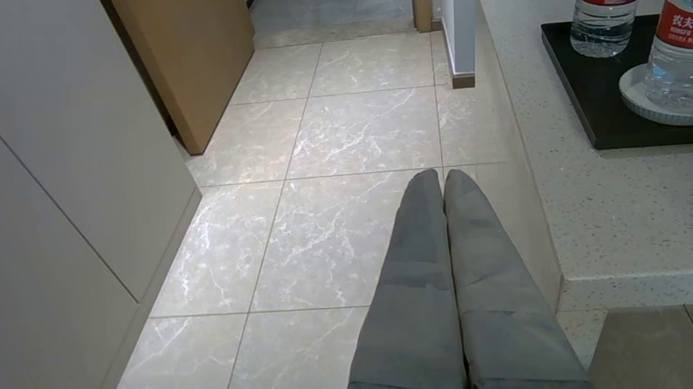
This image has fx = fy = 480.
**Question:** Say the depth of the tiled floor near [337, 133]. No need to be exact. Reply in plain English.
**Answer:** Somewhere near 2.2 m.

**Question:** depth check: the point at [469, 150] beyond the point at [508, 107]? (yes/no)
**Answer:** yes

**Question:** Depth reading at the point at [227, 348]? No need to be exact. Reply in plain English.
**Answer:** I'd estimate 1.4 m.

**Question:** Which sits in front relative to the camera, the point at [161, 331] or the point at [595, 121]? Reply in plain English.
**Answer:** The point at [595, 121], I think.

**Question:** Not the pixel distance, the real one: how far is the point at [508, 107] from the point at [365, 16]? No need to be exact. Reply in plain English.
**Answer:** About 2.9 m apart.

